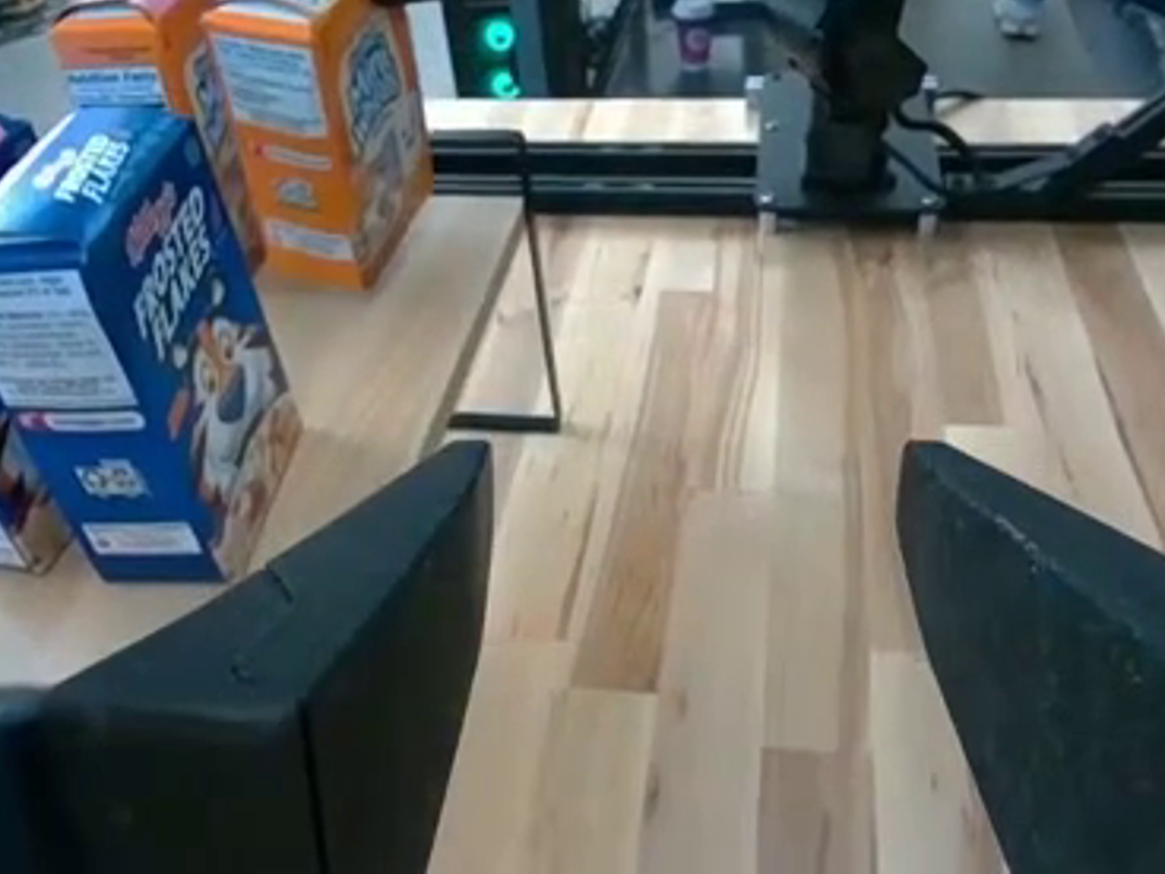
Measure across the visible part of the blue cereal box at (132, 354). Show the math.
Physical size ~ 7.6 cm
Edge pixels: (17, 412), (254, 293)
Size in the image = sqrt((254 - 17)**2 + (412 - 293)**2) = 265 px
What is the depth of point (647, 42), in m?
2.610
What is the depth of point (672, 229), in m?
0.725
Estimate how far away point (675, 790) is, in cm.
39.9
